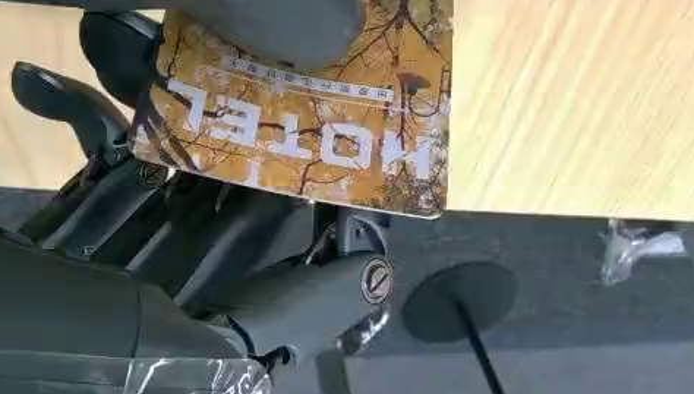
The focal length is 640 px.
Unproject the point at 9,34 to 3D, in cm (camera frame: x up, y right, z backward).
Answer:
(4.8, -10.1, -18.2)

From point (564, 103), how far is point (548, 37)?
0.104 ft

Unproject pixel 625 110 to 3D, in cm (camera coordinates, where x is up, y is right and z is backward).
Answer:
(3.4, 11.0, -24.9)

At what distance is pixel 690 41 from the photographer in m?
0.234

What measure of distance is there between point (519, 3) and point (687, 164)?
0.128 m

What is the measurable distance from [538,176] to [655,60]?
0.206 ft

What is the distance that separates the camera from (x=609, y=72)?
235mm

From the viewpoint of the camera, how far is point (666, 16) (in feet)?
0.734

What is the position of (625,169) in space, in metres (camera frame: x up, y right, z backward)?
(0.012, 0.119, -0.272)

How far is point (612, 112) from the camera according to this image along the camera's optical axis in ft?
0.814

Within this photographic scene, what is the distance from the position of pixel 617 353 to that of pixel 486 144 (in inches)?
72.13

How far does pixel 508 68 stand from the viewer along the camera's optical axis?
0.223 meters

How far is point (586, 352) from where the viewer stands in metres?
1.831

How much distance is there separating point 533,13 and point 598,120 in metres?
0.062

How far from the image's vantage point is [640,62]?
0.771 feet

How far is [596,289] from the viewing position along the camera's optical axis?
1677 millimetres

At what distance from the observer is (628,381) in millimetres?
1977
